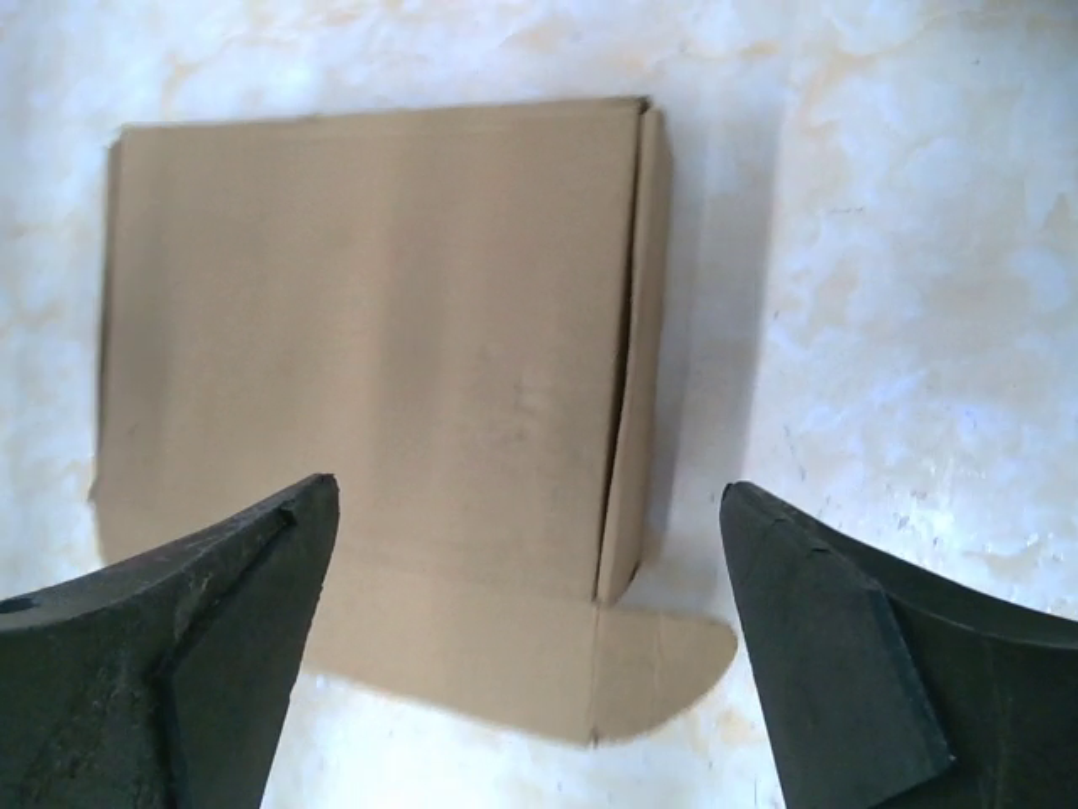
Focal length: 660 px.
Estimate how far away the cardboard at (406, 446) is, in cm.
26.5
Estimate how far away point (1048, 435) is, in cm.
24.4
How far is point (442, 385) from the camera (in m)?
0.257
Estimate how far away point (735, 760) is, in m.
0.285
